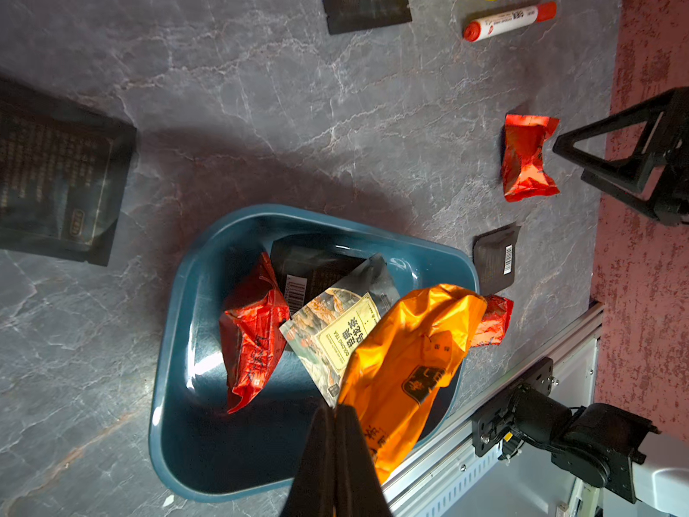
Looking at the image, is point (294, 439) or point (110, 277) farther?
point (294, 439)

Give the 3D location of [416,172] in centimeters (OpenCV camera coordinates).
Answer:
(7.0, -8.0, 28.8)

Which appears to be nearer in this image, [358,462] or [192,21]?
[358,462]

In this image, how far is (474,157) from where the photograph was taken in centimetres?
33.0

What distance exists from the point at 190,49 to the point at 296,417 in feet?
0.839

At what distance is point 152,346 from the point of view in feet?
0.631

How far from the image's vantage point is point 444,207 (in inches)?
12.55

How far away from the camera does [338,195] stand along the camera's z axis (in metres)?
0.248

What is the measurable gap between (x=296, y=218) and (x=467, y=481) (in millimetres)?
479

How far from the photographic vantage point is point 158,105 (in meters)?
0.172

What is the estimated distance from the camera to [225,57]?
186 mm

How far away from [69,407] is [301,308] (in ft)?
0.502

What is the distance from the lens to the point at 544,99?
0.382m

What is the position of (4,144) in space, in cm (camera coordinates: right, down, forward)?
(-17.2, -5.4, 14.0)

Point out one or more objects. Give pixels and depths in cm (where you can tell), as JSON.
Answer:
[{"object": "large black packet", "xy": [23, 179], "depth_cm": 14.6}, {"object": "tan patterned packet", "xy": [333, 334], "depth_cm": 20.0}, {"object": "orange tea bag", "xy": [408, 358]}]

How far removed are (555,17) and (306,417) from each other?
20.05 inches

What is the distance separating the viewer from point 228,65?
18.7cm

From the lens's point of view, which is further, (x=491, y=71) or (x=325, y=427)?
(x=491, y=71)
